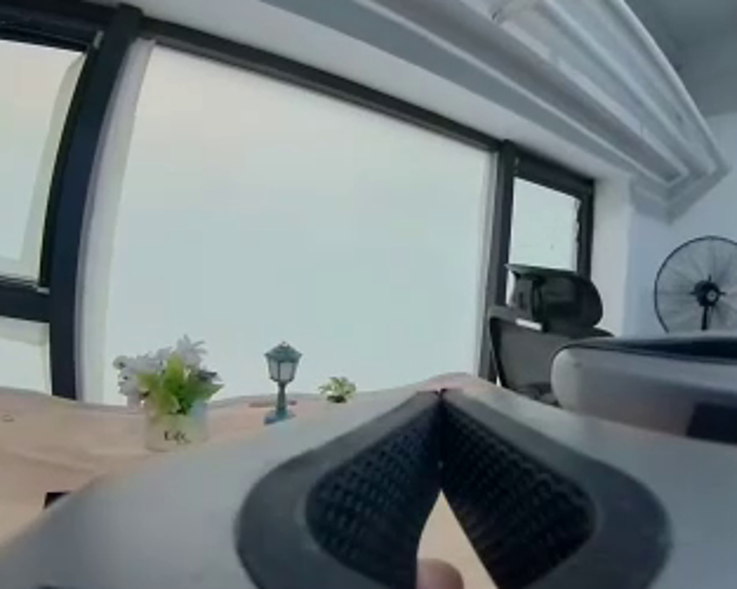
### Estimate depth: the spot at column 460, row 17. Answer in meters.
Around 0.943 meters

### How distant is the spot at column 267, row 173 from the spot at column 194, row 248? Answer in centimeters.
Around 34.2 centimeters

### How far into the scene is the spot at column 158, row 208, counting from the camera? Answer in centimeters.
Around 103.0 centimeters

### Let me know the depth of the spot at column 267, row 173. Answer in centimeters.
Around 115.4 centimeters

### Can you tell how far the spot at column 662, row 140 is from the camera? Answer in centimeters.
Around 152.6 centimeters

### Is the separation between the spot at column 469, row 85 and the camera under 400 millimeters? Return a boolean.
False

